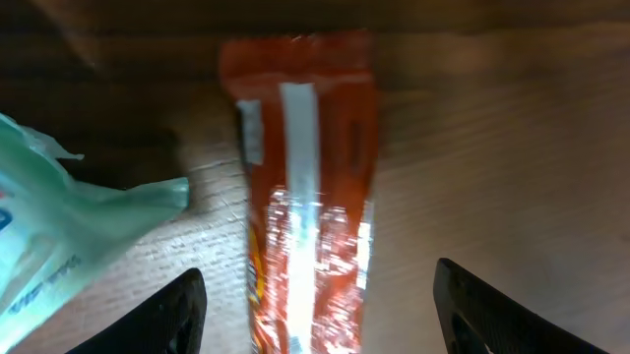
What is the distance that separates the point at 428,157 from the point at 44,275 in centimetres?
13.3

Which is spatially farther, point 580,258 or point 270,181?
point 580,258

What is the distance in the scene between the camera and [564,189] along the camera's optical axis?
16.7 centimetres

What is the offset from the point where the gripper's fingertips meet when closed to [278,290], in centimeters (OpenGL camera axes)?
(-1.3, -1.1, -3.2)

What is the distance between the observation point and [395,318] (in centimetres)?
16.1

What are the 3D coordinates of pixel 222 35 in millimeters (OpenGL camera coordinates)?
(-28, 44, -99)

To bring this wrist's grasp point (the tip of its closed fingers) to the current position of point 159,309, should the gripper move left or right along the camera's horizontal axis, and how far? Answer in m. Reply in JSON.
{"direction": "left", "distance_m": 0.035}

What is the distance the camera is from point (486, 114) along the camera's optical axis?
5.40 inches

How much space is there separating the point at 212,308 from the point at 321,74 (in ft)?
0.330

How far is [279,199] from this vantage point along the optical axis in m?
0.117

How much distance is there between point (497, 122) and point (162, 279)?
0.153 m

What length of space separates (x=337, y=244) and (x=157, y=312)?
73 mm

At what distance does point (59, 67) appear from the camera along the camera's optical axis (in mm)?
90

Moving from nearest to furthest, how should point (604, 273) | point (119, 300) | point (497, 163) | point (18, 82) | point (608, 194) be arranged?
point (18, 82), point (119, 300), point (497, 163), point (608, 194), point (604, 273)

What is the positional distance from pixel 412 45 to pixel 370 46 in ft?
0.057

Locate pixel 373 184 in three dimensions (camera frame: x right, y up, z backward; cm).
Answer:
(2.5, -0.4, -13.2)

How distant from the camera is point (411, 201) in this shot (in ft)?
0.461

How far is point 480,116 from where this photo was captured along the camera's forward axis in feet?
0.448

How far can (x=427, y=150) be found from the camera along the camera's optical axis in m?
0.134

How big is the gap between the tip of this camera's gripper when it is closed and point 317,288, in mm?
39

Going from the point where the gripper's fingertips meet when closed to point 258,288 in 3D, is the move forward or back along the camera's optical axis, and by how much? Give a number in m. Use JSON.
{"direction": "forward", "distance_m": 0.034}

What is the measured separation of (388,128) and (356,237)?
47mm

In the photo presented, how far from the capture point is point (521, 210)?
16.2 cm

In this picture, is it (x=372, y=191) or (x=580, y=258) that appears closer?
(x=372, y=191)

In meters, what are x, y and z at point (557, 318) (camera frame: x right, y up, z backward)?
(0.158, -0.092, -0.204)

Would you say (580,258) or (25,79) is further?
(580,258)

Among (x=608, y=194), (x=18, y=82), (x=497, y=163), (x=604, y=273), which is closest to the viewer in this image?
(x=18, y=82)
